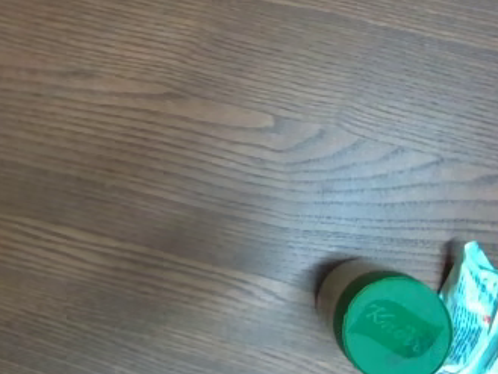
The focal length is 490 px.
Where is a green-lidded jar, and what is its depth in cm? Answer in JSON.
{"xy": [382, 309], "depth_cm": 29.3}
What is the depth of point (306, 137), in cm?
38.2
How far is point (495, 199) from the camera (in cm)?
37.5
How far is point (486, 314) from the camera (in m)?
0.339
